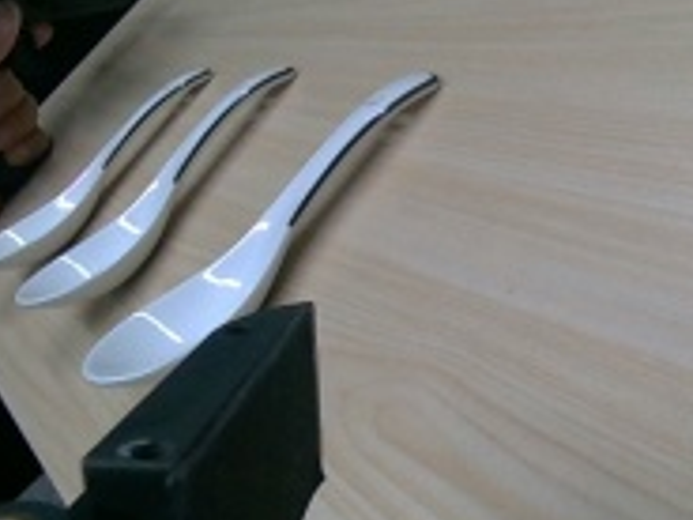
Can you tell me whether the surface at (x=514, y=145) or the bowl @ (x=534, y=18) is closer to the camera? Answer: Not visible
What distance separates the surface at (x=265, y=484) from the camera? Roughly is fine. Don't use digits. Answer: Eighty-four millimetres
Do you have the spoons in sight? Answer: Yes
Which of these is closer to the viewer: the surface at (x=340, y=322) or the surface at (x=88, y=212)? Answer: The surface at (x=340, y=322)
